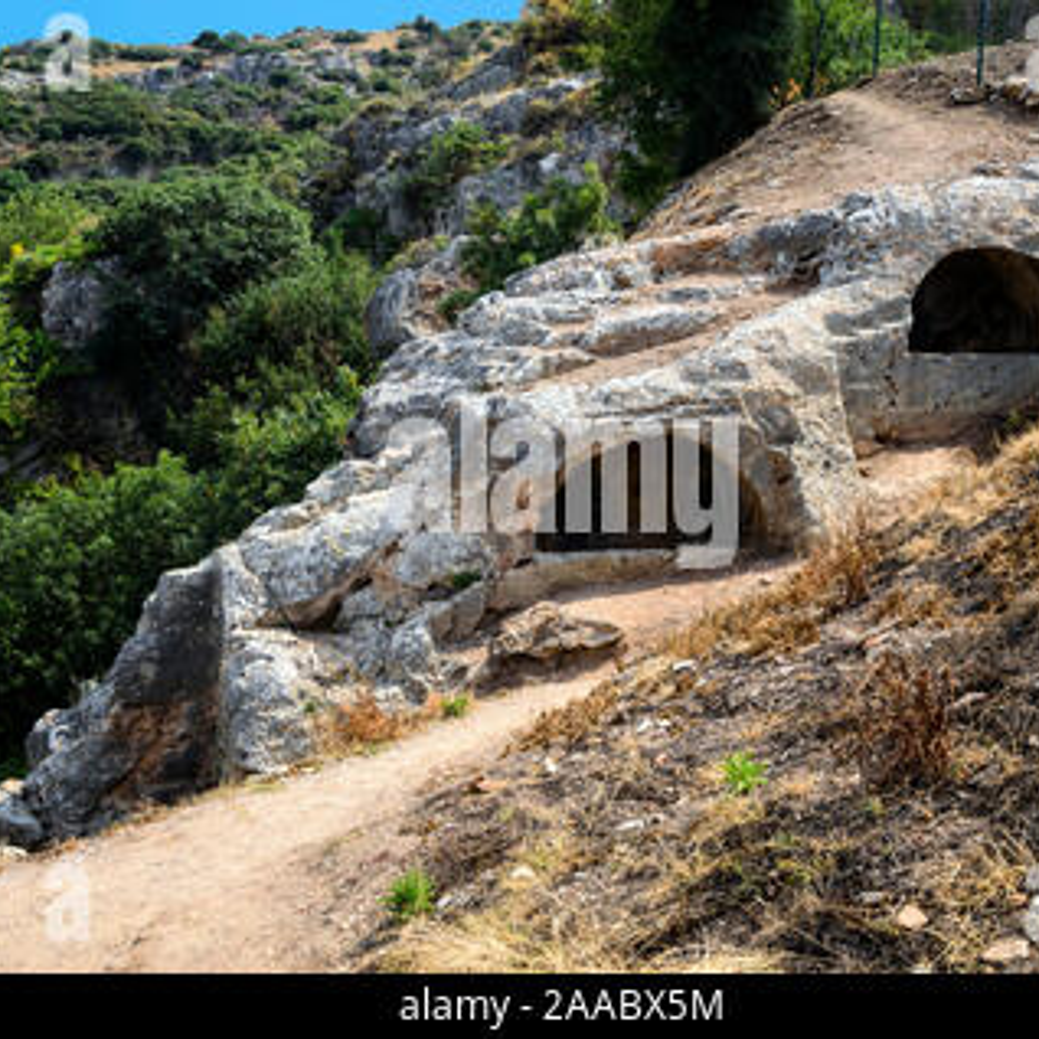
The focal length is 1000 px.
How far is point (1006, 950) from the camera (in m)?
3.318
